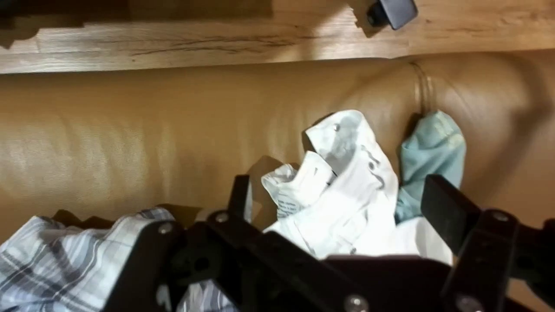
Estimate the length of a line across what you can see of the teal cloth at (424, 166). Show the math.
Actual size ≈ 9.1 cm
Opposite edges: (400, 165), (463, 170)
Size in the image = √((463 − 400)² + (170 − 165)²) = 63 px
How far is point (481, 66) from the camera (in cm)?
46.7
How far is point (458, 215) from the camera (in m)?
0.13
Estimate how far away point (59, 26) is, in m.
0.71
